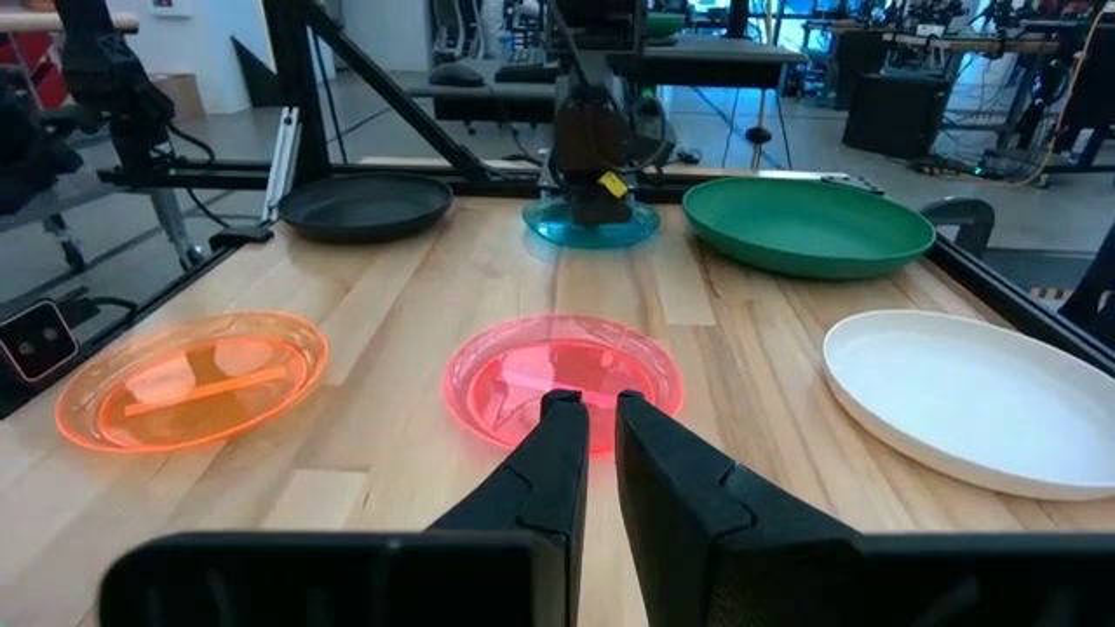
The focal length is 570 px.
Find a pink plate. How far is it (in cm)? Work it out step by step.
Position in the image: (561, 373)
Endpoints: (445, 370), (684, 397)
Size in pixels = √((684 − 445)² + (397 − 370)²) = 241 px
Actual size ≈ 16.7 cm
Distance from the camera = focal length × actual size / size in pixels = 570 × 16.7 / 241 = 39.5 cm
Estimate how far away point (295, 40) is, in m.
0.664
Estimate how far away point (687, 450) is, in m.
0.080
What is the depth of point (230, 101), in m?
4.927
